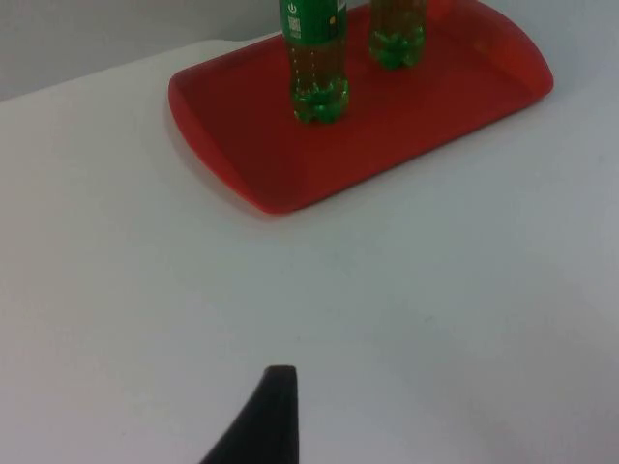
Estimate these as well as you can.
Question: Does pixel (x=160, y=342) appear deeper in the image than pixel (x=10, y=161)? Write 1 for yes and 0 for no.
Answer: 0

Question: Compute the depth of pixel (x=548, y=259) in camera coordinates. Give it in mm. Number only.
Answer: 494

Question: please estimate depth for the tray at pixel (x=387, y=135)
Give it in mm. Number only.
Answer: 599

Question: Is pixel (x=355, y=182) nearer than 910 millimetres to the camera or not? Write 1 for yes and 0 for no.
Answer: 1

Question: Where along the depth axis is pixel (x=512, y=236), counting from the camera? Give it in mm. Number only.
Answer: 512

Question: Depth to pixel (x=426, y=285), please. Give it in mm. Number only.
Answer: 483

Question: please estimate depth for pixel (x=59, y=261)
Give it in mm. Number only.
Answer: 522

